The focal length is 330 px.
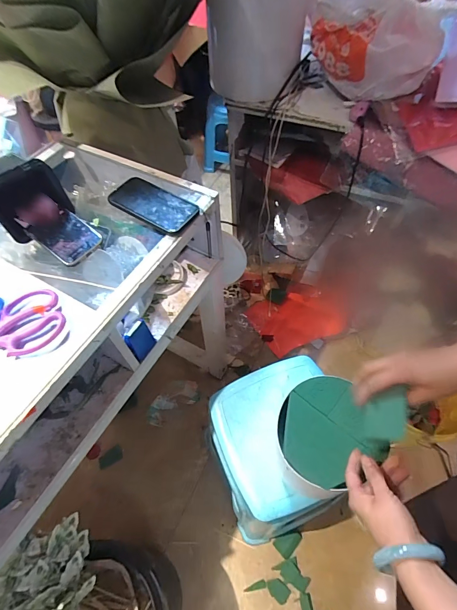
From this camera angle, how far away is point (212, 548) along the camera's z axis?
3.046ft

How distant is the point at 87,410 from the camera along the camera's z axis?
56.3 cm

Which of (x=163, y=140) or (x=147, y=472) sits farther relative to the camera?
(x=147, y=472)

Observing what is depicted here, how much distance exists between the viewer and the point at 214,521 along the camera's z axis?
0.97 m

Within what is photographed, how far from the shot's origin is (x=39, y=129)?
128.3cm

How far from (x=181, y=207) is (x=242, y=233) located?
64.0cm

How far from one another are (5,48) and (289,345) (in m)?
1.11

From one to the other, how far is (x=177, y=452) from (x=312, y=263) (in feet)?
2.53

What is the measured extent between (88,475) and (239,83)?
130.6 cm

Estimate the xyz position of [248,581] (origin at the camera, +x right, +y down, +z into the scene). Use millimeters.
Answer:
(55, 742, 888)

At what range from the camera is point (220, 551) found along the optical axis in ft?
3.03

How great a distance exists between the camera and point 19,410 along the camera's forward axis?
41.7 cm

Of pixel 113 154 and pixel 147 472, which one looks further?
pixel 147 472

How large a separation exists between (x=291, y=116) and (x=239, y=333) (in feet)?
2.48

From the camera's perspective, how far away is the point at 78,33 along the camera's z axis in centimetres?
55.2

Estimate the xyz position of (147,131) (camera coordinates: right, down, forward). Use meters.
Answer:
(-0.201, -0.431, 0.823)

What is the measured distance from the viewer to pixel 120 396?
58.0cm

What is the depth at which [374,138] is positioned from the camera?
2.406 feet

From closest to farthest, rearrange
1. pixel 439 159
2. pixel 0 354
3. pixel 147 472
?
pixel 0 354
pixel 439 159
pixel 147 472

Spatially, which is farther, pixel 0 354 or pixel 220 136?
pixel 220 136

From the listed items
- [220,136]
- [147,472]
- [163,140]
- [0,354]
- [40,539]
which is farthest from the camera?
[220,136]

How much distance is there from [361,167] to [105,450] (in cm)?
109.5

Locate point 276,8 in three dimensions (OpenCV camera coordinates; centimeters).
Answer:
(11.6, -70.9, 79.2)
